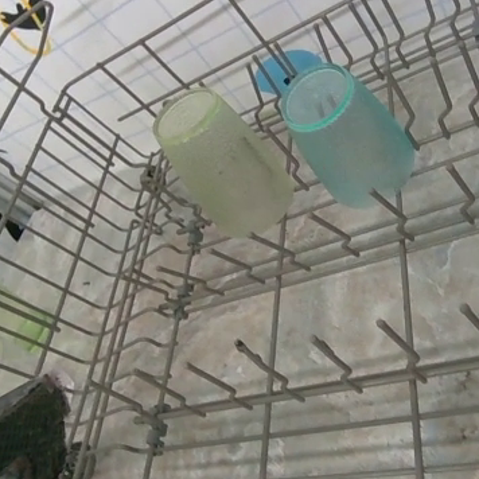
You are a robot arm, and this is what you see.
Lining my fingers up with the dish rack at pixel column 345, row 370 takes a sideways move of 2.3cm to the right.
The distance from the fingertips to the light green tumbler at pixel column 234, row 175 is 32.4cm.
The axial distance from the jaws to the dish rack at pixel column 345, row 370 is 22.7cm.
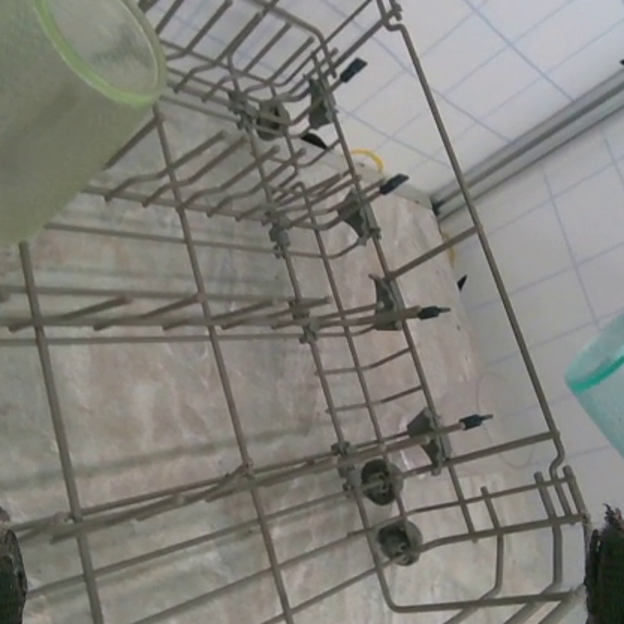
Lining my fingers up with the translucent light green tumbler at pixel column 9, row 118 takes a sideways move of 11.1cm to the left.
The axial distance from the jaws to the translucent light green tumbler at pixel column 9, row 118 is 16.6cm.
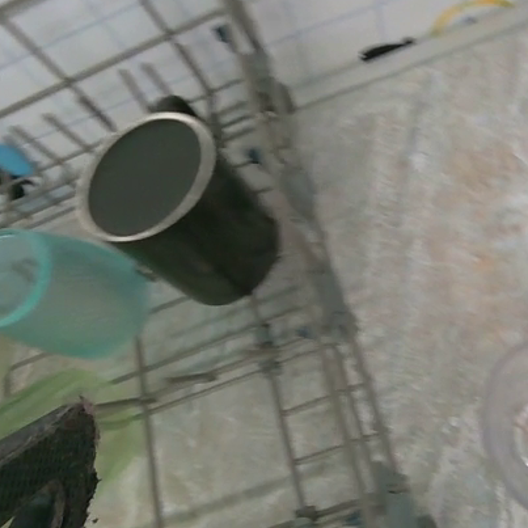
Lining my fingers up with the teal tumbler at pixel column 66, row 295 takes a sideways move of 15.1cm to the left.
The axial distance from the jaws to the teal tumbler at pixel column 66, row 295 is 16.9cm.
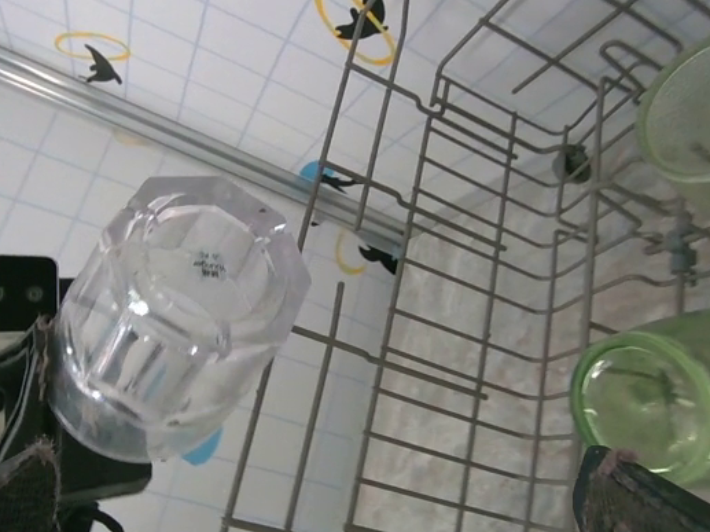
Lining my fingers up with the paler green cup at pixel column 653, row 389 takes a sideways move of 14.1cm to the right.
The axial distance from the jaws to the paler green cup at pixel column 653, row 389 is 11.0cm.
